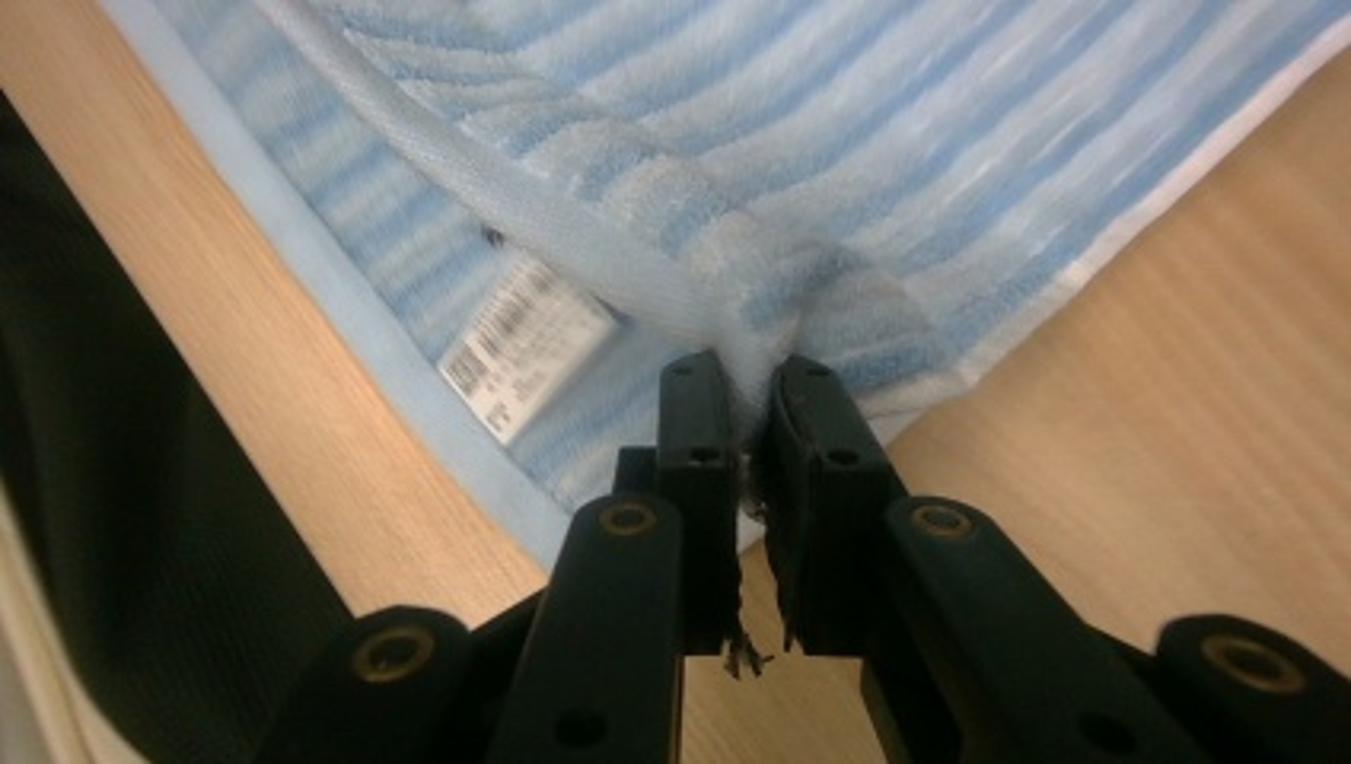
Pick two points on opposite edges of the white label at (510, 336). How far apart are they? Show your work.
Real size ≈ 2.8 cm
Opposite edges: (479, 308), (562, 383)
Apparent size = √((562 − 479)² + (383 − 308)²) = 112 px
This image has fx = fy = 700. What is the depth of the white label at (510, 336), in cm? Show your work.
Distance from the camera = focal length × real size / apparent size = 700 × 2.8 / 112 = 17.5 cm
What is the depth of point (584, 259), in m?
0.136
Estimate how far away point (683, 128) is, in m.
0.173
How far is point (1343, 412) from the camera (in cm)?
17.4
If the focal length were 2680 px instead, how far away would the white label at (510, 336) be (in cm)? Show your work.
Distance from the camera = focal length × real size / apparent size = 2680 × 2.8 / 112 = 67.0 cm
